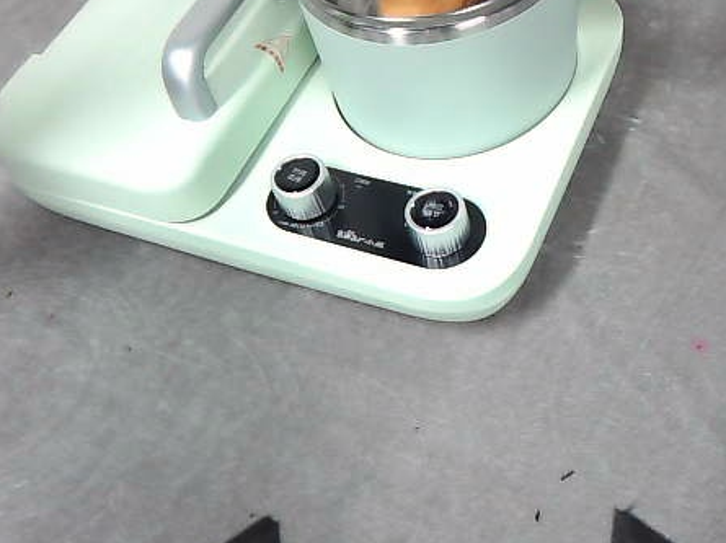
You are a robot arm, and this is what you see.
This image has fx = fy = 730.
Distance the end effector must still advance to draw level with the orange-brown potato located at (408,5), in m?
Approximately 0.317m
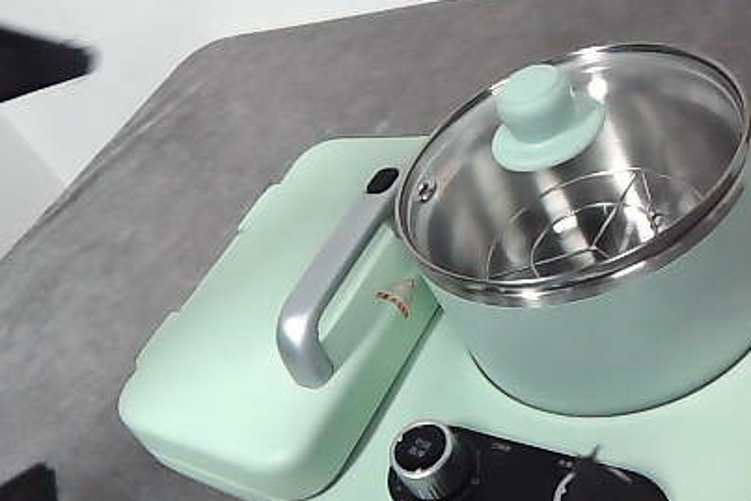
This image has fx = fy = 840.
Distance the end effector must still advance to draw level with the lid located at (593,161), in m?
Approximately 0.252m
